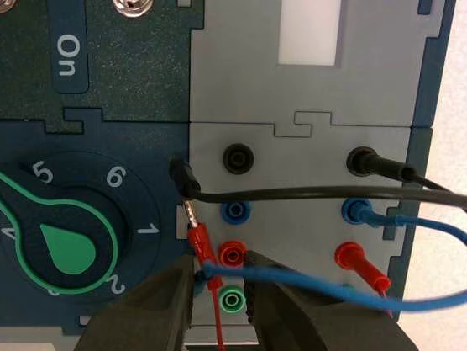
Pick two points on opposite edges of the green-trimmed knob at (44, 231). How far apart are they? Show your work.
Physical size: about 3.9 cm
Edges: (31, 278), (57, 188)
Size in the image = sqrt((57 - 31)^2 + (278 - 188)^2) = 94 px
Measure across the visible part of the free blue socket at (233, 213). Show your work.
Physical size: about 1.3 cm
Edges: (222, 213), (249, 213)
Size in the image = 249 - 222 = 27 px
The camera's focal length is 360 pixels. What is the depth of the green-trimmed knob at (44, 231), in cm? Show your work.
Distance from the camera = focal length * physical size / size in the image = 360 * 3.9 / 94 = 14.9 cm
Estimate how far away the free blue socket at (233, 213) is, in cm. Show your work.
Distance from the camera = focal length * physical size / size in the image = 360 * 1.3 / 27 = 17.3 cm
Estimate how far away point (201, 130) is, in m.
0.155
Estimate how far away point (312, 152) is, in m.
0.159
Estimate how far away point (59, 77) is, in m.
0.147
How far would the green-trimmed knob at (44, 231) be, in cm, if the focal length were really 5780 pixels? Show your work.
Distance from the camera = focal length * physical size / size in the image = 5780 * 3.9 / 94 = 239.8 cm
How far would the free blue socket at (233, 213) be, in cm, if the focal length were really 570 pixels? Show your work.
Distance from the camera = focal length * physical size / size in the image = 570 * 1.3 / 27 = 27.4 cm
